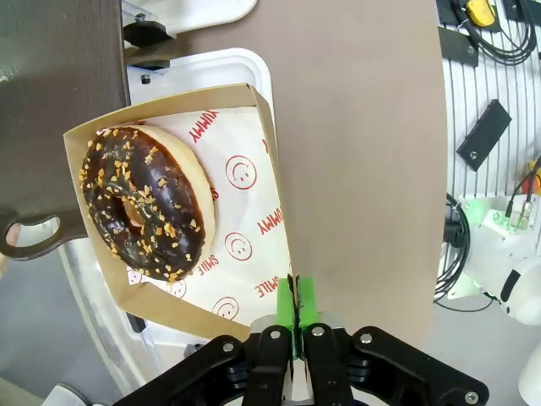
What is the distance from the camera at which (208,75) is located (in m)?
0.366

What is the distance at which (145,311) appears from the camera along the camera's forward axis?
18.8cm

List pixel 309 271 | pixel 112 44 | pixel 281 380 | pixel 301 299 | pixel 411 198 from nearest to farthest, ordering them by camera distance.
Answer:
pixel 281 380 < pixel 301 299 < pixel 112 44 < pixel 411 198 < pixel 309 271

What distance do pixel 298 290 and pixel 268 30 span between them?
0.348 m

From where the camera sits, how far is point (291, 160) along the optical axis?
406 mm

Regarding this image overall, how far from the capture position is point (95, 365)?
6.120 ft

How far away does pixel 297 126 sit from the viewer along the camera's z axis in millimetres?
392

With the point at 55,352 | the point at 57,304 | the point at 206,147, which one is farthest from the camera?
the point at 55,352

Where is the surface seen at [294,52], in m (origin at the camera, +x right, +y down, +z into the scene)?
(0.032, -0.201, 0.363)

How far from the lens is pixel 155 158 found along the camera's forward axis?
126 millimetres

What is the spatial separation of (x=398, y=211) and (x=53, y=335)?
2552 millimetres

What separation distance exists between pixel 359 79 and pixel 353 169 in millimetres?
121

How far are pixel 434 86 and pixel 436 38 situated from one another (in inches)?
2.86

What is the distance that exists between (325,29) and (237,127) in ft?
0.975

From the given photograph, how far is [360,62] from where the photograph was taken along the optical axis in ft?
1.182

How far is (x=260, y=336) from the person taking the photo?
0.349 feet

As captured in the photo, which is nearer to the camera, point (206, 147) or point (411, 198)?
point (206, 147)

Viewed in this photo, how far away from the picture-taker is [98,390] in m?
1.976

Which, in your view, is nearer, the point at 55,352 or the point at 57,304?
the point at 57,304

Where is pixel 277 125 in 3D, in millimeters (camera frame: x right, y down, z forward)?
(11, -107, 394)

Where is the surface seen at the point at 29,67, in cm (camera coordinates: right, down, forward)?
(-21.1, -12.2, 18.8)

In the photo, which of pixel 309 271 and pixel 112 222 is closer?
pixel 112 222

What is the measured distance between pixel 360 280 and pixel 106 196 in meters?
0.401
